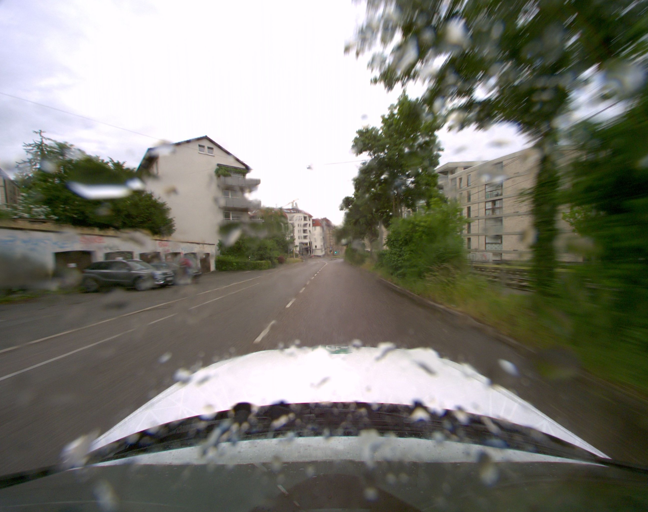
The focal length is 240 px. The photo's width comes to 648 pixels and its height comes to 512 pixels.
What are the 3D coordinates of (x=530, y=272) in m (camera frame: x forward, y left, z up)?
(4.65, -3.87, -0.35)

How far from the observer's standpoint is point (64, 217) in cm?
1752

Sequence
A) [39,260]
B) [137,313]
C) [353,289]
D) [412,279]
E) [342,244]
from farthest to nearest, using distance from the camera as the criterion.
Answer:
1. [342,244]
2. [39,260]
3. [353,289]
4. [412,279]
5. [137,313]

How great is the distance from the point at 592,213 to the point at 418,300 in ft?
17.0

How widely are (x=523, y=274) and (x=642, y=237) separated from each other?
2405mm

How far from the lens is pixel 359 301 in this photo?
26.4 ft

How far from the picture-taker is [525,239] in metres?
4.74

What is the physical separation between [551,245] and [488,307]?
1569 mm

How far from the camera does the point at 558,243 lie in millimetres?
3758

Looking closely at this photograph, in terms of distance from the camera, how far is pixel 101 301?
9.30m

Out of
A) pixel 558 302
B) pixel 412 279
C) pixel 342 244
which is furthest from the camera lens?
pixel 342 244

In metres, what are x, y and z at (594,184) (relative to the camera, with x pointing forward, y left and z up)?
(2.71, -2.97, 0.77)

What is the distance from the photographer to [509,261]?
5.17m

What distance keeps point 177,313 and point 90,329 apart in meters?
1.85

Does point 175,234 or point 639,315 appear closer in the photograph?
point 639,315

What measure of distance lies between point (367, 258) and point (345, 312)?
21833 millimetres

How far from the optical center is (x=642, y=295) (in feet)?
8.89

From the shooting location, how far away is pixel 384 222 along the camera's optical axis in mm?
23057

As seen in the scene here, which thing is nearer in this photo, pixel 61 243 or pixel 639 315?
pixel 639 315

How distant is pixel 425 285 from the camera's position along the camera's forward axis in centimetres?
790

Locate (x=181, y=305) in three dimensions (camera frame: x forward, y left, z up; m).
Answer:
(8.62, 5.24, -1.78)

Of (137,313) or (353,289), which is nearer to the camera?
(137,313)

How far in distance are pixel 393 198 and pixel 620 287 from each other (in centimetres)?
1191
